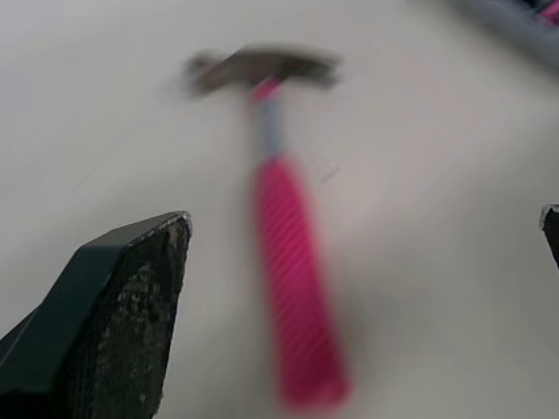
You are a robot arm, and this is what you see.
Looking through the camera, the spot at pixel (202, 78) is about 25.9 centimetres away.
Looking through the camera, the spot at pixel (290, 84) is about 26.4 centimetres away.
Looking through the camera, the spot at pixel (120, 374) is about 7.2 centimetres away.
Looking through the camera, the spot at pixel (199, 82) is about 26.0 centimetres away.
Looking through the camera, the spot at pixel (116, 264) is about 7.3 centimetres away.
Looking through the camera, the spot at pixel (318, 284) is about 18.5 centimetres away.
